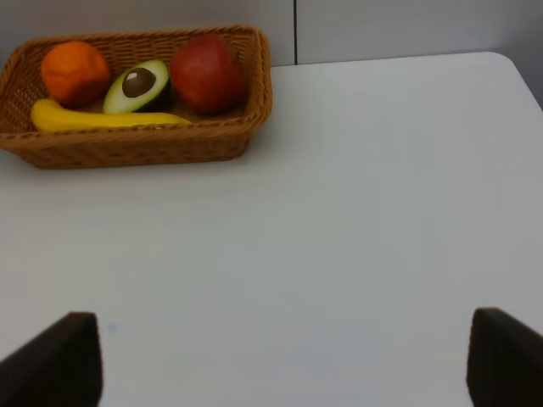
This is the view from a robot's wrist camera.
Operator: Quick check: fingertips to the red apple seen at (208, 80), along the approach axis, how far?
[A] 44 cm
[B] 195 cm
[C] 409 cm
[D] 93 cm
Robot: [A] 44 cm
Operator: Quick check: fingertips to the tan basket seen at (215, 137), along the approach axis, how far?
[A] 38 cm
[B] 21 cm
[C] 12 cm
[D] 66 cm
Robot: [A] 38 cm
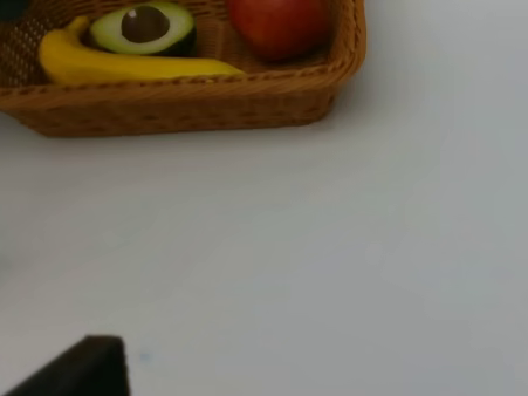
Operator: Quick check: fingertips to the red apple seen at (280, 15), along the approach axis, how far?
[A] 17 cm
[B] 44 cm
[C] 27 cm
Robot: [B] 44 cm
Operator: Quick check: fingertips to the tan basket seen at (286, 94), along the approach axis, how far?
[A] 14 cm
[B] 38 cm
[C] 8 cm
[D] 23 cm
Robot: [B] 38 cm
